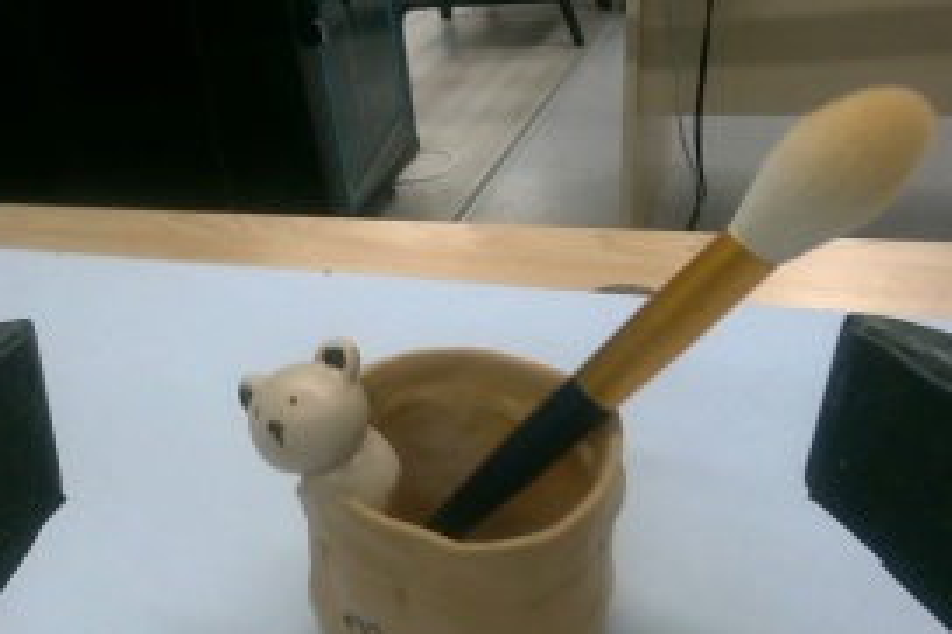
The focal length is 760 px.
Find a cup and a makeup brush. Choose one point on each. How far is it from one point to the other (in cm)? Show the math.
Cup: pixel (463, 621), depth: about 17.2 cm
Makeup brush: pixel (838, 166), depth: about 13.7 cm
Gap in the image plane: about 11.4 cm
Depth gap = 17.2 - 13.7 = 3.5 cm
Distance = sqrt(gap in the image plane^2 + depth gap^2) = sqrt(11.4^2 + 3.5^2) = 11.9 cm
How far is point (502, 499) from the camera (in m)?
0.195
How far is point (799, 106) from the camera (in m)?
1.334
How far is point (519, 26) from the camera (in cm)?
347.6
